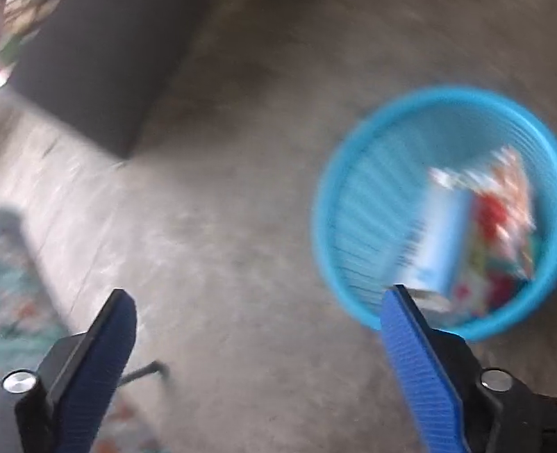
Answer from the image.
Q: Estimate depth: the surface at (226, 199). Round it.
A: 33 in.
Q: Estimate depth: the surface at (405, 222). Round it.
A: 19 in.
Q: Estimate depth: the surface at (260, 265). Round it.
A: 29 in.
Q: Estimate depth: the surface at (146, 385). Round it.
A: 30 in.
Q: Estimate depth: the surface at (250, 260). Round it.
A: 29 in.
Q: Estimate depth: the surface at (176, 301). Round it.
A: 32 in.
